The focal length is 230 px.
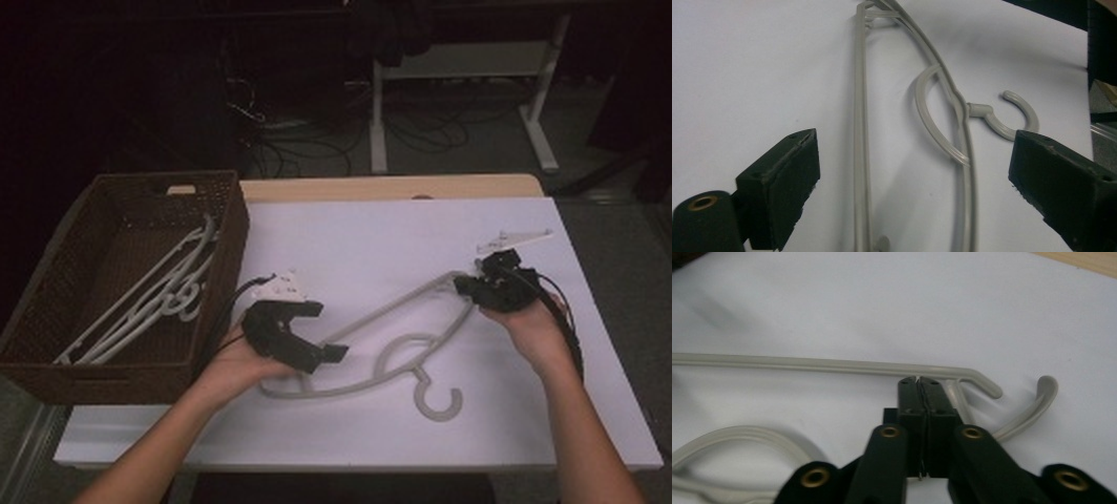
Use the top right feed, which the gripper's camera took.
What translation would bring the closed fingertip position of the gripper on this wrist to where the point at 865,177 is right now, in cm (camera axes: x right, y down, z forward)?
(-3.2, 3.3, 6.4)

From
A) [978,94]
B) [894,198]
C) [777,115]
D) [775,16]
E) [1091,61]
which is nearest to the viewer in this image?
[894,198]

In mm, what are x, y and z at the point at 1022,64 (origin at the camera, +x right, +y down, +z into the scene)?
(170, -81, 299)

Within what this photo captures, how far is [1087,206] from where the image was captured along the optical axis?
0.064 meters

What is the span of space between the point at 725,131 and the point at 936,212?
0.588 ft

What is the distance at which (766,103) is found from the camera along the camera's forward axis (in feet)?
0.675

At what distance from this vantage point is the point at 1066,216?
0.070 m

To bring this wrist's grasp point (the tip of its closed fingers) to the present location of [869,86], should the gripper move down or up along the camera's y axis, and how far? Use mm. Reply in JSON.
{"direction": "up", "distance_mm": 49}

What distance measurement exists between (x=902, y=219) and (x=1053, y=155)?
11.6cm

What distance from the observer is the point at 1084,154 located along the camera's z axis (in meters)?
0.224

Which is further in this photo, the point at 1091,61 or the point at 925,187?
the point at 1091,61

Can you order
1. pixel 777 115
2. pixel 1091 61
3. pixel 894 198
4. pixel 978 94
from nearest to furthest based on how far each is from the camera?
pixel 894 198, pixel 777 115, pixel 978 94, pixel 1091 61

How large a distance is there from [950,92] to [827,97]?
13.0cm

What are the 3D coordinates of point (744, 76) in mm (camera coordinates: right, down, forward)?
(-147, -49, 222)

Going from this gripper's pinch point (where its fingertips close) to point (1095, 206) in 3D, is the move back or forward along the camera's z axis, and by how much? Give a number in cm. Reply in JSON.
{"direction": "back", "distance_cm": 5.2}

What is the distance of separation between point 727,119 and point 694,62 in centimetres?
8.6

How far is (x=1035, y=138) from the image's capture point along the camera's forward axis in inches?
3.35

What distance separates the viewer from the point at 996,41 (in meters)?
0.323

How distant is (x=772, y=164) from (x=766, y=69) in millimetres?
200

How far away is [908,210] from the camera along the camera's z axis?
0.168 m

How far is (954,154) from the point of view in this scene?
0.200 metres

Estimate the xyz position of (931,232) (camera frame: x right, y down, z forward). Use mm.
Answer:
(26, 76, 161)

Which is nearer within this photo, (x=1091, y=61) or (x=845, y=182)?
(x=845, y=182)

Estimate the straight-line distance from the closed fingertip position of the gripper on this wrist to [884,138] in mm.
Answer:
90

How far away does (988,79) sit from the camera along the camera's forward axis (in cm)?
27.1

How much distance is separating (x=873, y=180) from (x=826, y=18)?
23.3cm

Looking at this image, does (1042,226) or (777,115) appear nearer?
(1042,226)
